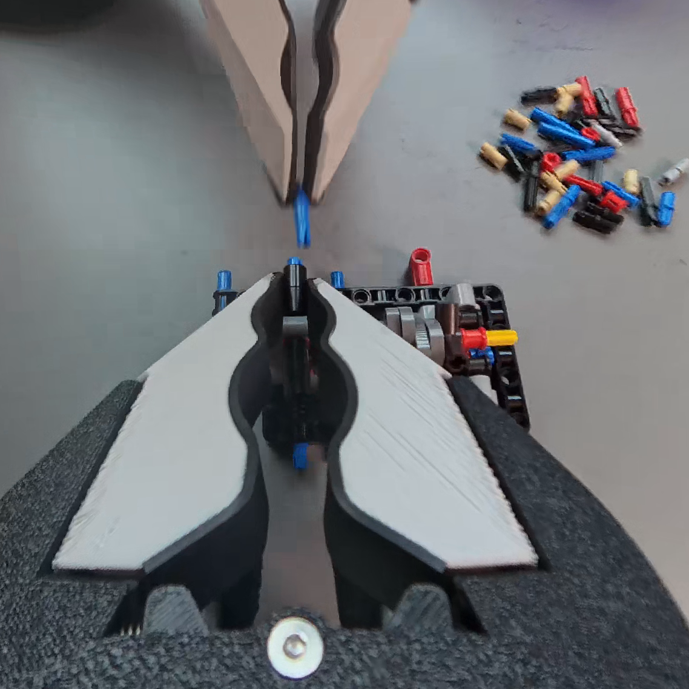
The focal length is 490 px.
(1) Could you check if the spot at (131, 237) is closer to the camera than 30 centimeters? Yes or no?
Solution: Yes
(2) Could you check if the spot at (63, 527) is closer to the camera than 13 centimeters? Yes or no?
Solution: Yes
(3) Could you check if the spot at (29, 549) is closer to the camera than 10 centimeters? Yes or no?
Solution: Yes
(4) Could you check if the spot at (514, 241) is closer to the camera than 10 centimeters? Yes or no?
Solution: No
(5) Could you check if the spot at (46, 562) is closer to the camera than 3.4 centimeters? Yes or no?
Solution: No
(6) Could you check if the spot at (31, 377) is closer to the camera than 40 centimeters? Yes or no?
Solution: Yes
